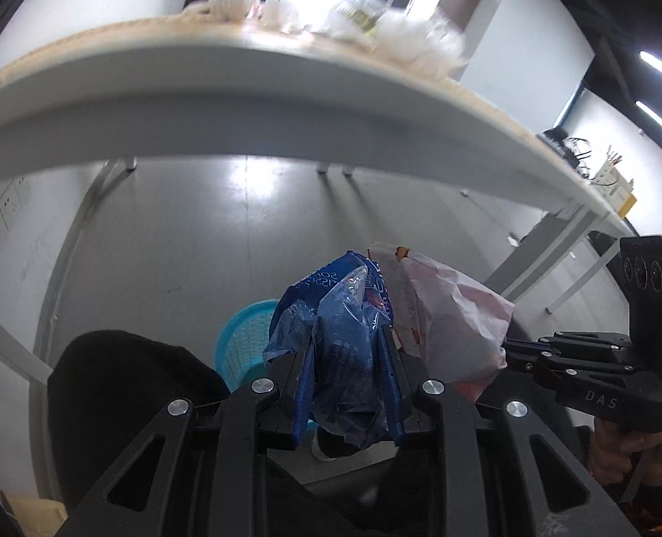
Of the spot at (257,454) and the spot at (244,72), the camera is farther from the spot at (244,72).
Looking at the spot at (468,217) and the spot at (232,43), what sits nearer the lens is the spot at (232,43).
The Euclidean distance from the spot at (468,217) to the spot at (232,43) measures 1879 mm.
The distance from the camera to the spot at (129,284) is 721 mm.
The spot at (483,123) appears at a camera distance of 144 mm.
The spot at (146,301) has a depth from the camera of 710 mm.
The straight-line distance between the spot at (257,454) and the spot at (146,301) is 851 mm.
